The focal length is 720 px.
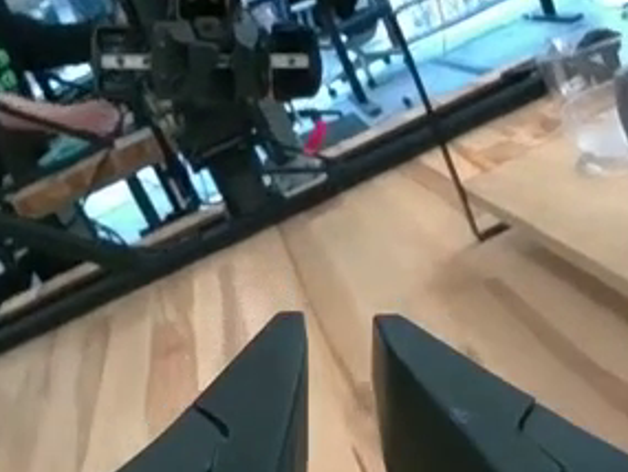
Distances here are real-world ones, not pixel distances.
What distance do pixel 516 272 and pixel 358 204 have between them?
26.5cm

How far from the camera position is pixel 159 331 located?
2.104 ft

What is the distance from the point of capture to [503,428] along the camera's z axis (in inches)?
2.85

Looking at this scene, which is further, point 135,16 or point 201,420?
point 135,16

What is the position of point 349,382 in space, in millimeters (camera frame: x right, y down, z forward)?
(21, 90, 448)

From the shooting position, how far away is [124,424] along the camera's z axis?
0.514 metres

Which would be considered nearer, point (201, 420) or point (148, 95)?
point (201, 420)

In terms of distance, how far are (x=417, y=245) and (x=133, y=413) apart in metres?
0.254

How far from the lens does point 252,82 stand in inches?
22.91

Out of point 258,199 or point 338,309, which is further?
point 258,199

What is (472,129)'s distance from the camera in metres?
0.778

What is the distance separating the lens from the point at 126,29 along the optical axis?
1.912 feet

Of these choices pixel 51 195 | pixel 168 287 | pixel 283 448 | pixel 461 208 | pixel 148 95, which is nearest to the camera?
pixel 283 448

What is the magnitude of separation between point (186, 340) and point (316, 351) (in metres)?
0.149

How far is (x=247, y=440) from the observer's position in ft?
0.219

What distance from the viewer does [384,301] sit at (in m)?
0.525

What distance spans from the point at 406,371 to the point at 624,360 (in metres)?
0.312

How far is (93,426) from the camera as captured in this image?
0.529 meters

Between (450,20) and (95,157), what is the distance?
297.2 cm

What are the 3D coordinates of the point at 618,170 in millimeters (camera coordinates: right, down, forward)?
(186, -40, 446)

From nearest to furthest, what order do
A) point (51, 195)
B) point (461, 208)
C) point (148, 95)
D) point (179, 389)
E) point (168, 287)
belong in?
point (179, 389), point (148, 95), point (461, 208), point (168, 287), point (51, 195)

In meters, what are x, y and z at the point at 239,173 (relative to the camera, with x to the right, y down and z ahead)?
(-0.080, -0.066, 0.754)

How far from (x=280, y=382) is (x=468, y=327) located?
38.3 cm
